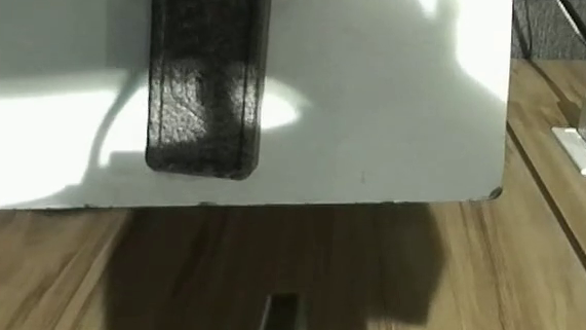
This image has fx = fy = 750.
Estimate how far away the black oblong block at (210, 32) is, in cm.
35.6
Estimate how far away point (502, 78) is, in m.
0.360
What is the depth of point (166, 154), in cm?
37.0
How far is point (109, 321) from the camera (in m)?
0.602
